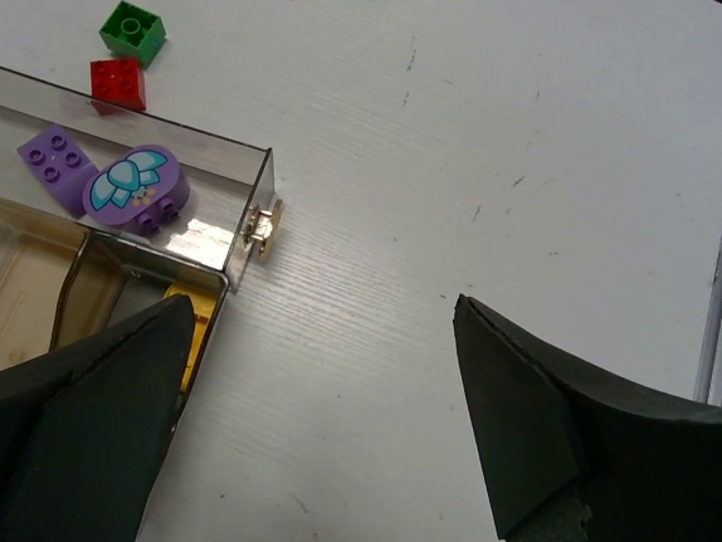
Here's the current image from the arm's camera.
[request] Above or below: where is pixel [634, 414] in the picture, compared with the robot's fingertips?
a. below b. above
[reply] a.
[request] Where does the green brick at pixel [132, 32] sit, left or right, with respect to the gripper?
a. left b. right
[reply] a.
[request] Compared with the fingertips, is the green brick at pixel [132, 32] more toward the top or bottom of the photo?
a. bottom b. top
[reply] b.
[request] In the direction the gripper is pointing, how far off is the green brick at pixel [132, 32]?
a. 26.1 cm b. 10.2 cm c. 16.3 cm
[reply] a.
